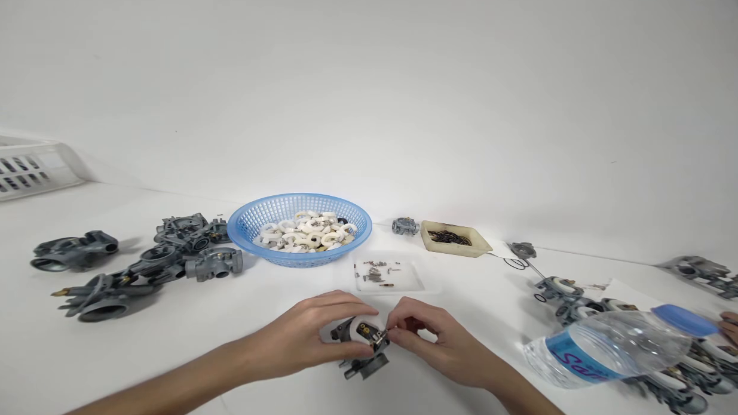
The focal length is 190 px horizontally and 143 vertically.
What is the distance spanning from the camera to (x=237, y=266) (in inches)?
13.15

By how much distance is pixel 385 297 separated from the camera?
13.38 inches

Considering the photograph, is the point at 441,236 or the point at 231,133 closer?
the point at 441,236

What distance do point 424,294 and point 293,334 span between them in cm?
26.6

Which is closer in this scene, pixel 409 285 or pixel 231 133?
pixel 409 285

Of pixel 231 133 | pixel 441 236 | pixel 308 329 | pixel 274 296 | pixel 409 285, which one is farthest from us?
pixel 231 133

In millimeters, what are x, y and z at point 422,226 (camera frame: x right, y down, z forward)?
(163, 78, 565)

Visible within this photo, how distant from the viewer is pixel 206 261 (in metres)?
0.317

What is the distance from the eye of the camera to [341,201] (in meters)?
0.514

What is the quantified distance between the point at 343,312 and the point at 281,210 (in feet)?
1.229

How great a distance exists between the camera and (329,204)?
0.524m

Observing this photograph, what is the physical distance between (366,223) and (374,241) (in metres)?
0.112

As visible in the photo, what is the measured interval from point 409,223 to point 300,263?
1.055ft

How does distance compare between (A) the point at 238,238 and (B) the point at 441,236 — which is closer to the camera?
(A) the point at 238,238

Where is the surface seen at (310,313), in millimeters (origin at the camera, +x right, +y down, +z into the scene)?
(-62, 149, 201)

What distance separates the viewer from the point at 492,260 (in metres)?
0.530

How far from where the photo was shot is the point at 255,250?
303 mm

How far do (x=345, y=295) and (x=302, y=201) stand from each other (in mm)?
354

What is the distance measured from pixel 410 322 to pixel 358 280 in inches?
5.57

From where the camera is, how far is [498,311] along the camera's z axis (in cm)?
37.8

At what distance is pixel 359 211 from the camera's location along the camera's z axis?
1.553 ft

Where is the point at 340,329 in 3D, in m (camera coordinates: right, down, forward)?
(-0.036, 0.206, 0.240)

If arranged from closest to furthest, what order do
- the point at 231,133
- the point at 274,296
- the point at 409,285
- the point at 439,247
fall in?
the point at 274,296
the point at 409,285
the point at 439,247
the point at 231,133
